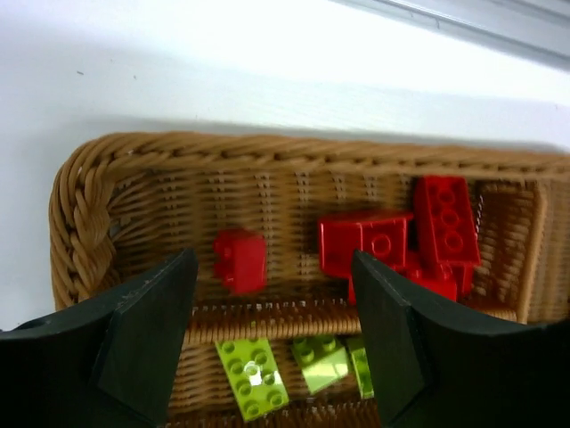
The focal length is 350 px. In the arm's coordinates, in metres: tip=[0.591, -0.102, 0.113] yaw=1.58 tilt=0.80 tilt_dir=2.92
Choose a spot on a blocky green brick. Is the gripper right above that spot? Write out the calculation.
Blocky green brick: pixel (250, 366)
Spot straight below the gripper: (254, 237)
Gap right in the image ≈ -0.002 m
Gap up in the image ≈ -0.085 m
Image right, in the arm's axes = (cos(yaw), sin(yaw)) = (cos(1.58), sin(1.58)) = (-0.009, 1.000)
Image up, in the arm's axes = (-sin(yaw), cos(yaw)) = (-1.000, -0.009)
Move = gap right · image right + gap up · image up = -0.002 · (-0.009, 1.000) + (-0.085) · (-1.000, -0.009) = (0.085, -0.001) m
New position = tip + move = (0.591, -0.102) + (0.085, -0.001) = (0.676, -0.103) m
Distance to move = √(0.085² + (-0.001)²) = 0.085 m
Lined up (within 0.02 m)? 0.085 ≥ 0.02, so no
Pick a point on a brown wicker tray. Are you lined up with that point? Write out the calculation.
Brown wicker tray: pixel (137, 198)
Spot straight below the gripper: (254, 237)
Gap right in the image ≈ -0.068 m
Gap up in the image ≈ 0.023 m
Image right, in the arm's axes = (cos(yaw), sin(yaw)) = (cos(1.58), sin(1.58)) = (-0.009, 1.000)
Image up, in the arm's axes = (-sin(yaw), cos(yaw)) = (-1.000, -0.009)
Move = gap right · image right + gap up · image up = -0.068 · (-0.009, 1.000) + 0.023 · (-1.000, -0.009) = (-0.022, -0.068) m
New position = tip + move = (0.591, -0.102) + (-0.022, -0.068) = (0.569, -0.170) m
Distance to move = √((-0.022)² + (-0.068)²) = 0.071 m
Lined up (within 0.02 m)? 0.071 ≥ 0.02, so no
